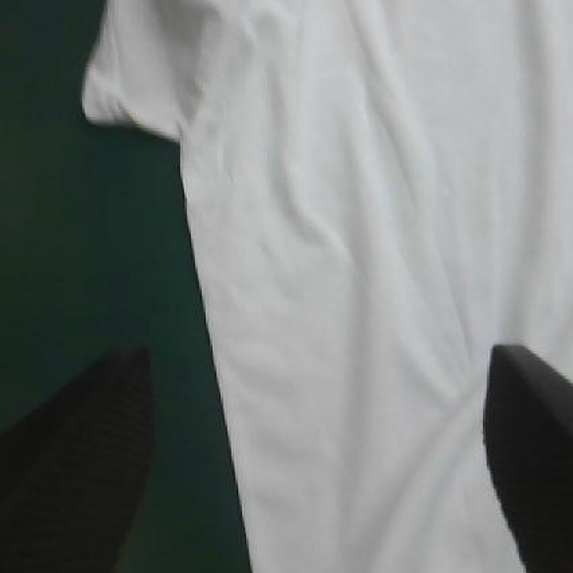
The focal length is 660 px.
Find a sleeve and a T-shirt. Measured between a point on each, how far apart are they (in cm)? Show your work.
Sleeve: at (151, 65), depth ~ 38.1 cm
T-shirt: at (462, 141), depth ~ 37.1 cm
Gap in the image plane ~ 18.1 cm
Depth gap = 38.1 - 37.1 = 1.0 cm
Distance = sqrt(gap in the image plane**2 + depth gap**2) = sqrt(18.1**2 + 1.0**2) = 18.1 cm
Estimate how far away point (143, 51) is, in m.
0.384
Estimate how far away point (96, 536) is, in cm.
9.5
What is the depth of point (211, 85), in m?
0.380
